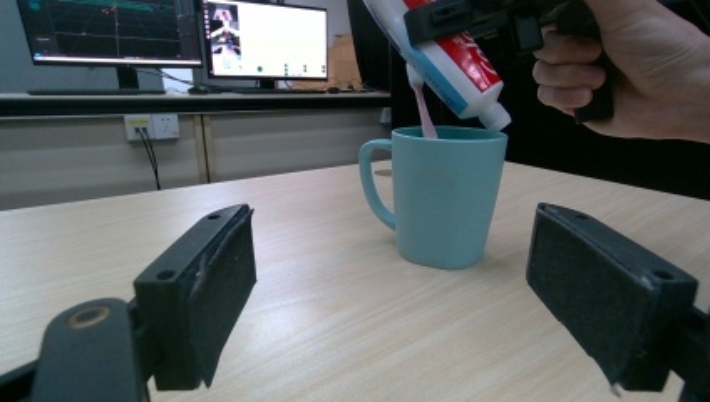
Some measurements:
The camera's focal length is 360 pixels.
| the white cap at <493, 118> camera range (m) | 0.26 |
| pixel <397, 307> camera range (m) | 0.23 |
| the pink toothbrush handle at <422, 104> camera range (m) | 0.32 |
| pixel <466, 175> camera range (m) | 0.25 |
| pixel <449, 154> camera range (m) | 0.25 |
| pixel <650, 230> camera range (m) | 0.36 |
